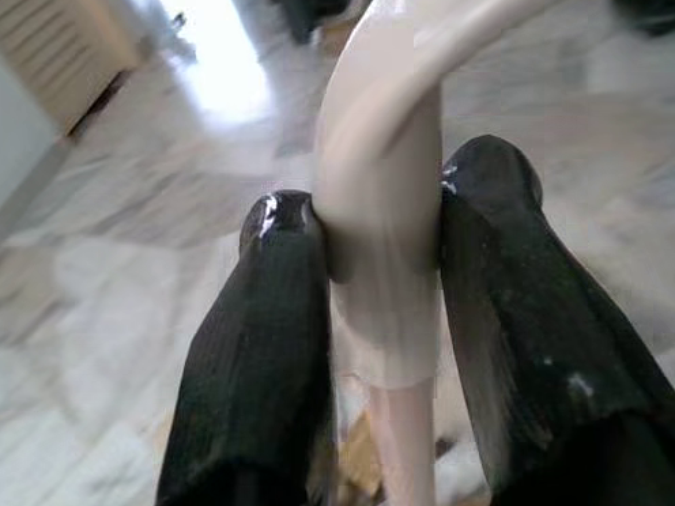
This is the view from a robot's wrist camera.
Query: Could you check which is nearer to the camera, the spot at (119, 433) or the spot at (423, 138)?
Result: The spot at (423, 138).
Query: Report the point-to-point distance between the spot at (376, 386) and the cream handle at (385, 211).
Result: Just about 5.7 cm.
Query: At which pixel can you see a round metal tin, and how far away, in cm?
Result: I can't spot any round metal tin.
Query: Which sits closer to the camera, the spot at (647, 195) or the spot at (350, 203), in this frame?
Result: Looks like the spot at (350, 203).
